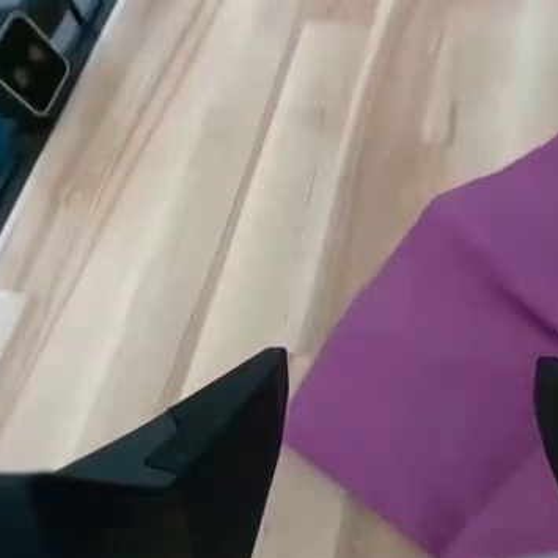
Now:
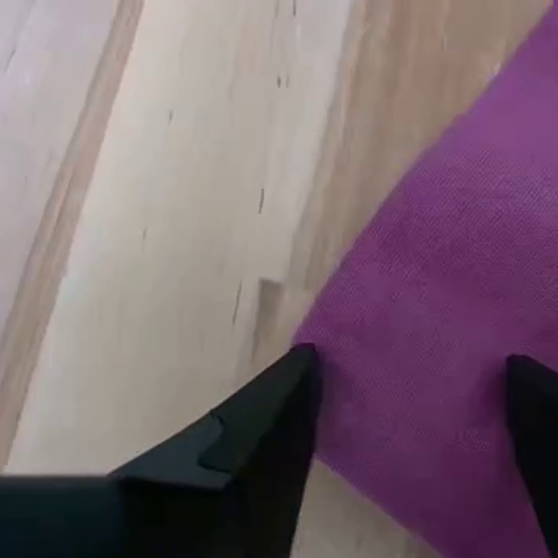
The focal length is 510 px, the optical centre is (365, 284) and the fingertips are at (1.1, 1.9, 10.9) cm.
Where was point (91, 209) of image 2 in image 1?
[207, 328]
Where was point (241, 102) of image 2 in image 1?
[278, 273]
